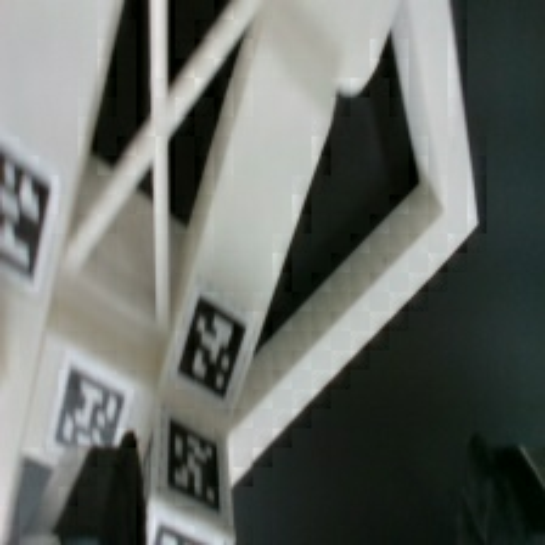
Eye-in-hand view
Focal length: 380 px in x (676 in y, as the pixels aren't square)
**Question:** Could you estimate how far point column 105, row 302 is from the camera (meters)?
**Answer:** about 0.14 m

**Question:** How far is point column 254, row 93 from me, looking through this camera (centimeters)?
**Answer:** about 13 cm

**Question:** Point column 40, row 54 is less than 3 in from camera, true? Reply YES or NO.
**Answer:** NO

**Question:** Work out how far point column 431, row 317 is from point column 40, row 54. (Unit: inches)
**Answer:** about 11 in

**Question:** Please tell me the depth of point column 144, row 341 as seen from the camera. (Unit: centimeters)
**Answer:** about 15 cm

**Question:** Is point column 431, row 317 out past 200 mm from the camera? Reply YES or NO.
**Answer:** YES

